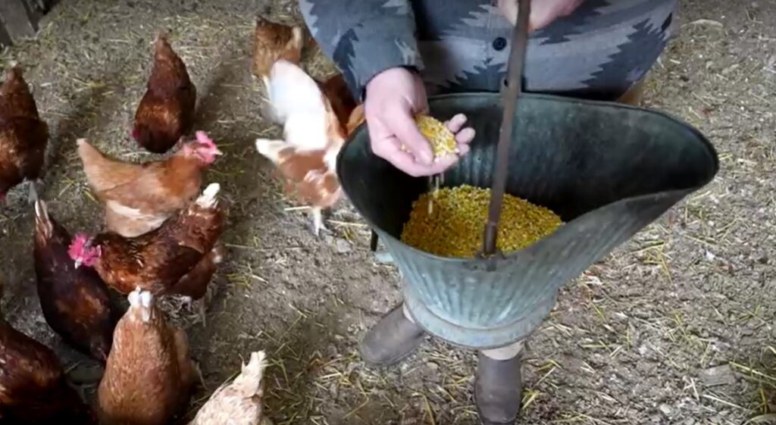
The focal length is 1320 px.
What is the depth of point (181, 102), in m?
2.558
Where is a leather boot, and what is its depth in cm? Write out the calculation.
Location: (391, 339)
Opposite edges: (363, 358), (414, 323)
Apparent size = √((414 − 363)² + (358 − 323)²) = 62 px
Real size ≈ 9.9 cm
Depth = focal length × real size ÷ apparent size = 1320 × 9.9 ÷ 62 = 210.8 cm
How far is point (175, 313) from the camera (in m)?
2.236
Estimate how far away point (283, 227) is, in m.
2.440
